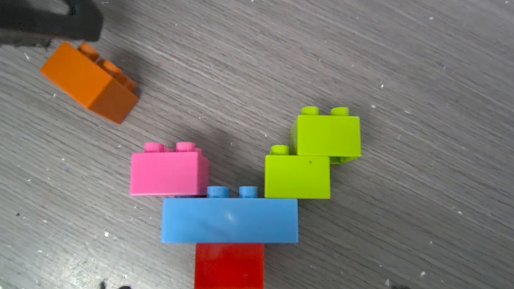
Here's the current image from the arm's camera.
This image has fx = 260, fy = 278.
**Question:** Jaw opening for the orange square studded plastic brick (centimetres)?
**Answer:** Approx. 2.6 centimetres.

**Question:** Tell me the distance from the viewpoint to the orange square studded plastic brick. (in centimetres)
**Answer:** Approx. 12.7 centimetres.

